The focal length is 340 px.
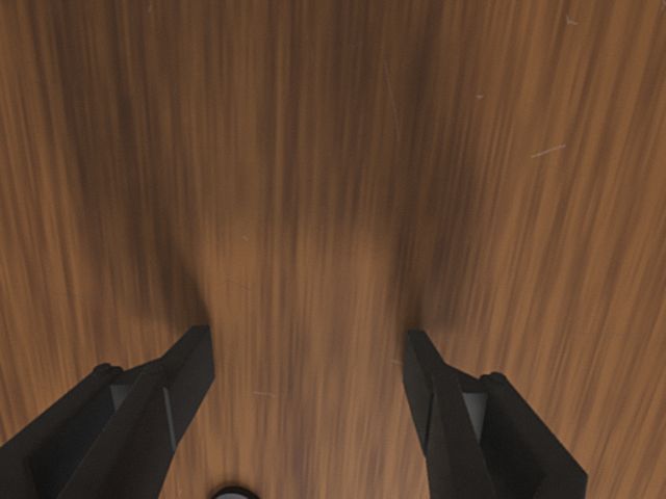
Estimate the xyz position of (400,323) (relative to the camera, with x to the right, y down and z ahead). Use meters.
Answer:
(0.026, 0.029, 0.131)

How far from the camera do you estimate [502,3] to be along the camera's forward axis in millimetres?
102

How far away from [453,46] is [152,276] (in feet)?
0.43

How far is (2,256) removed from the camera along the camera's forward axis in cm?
12.7

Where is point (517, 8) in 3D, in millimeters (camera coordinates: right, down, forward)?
(56, -73, 103)

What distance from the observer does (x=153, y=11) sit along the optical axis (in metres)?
0.10

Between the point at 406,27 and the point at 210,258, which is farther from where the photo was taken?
the point at 210,258

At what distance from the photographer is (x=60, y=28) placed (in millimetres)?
107

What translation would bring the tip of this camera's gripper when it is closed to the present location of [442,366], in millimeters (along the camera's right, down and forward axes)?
(44, -4, -25)

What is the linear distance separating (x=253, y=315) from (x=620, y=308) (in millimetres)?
138

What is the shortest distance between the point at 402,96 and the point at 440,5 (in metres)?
0.03

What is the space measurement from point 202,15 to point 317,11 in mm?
36

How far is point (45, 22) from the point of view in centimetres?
10.6

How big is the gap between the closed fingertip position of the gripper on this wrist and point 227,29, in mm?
115

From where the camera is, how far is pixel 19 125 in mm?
115

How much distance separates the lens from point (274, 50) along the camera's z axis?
0.351ft

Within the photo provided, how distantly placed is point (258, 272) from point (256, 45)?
75 millimetres

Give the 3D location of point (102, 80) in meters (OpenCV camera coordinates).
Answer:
(-0.075, -0.055, 0.110)

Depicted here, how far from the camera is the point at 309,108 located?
0.11m

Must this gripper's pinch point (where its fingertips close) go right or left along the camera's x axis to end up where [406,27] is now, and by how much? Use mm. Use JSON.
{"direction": "right", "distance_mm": 32}

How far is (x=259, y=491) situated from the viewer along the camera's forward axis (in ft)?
0.51

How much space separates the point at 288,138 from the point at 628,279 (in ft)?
0.43
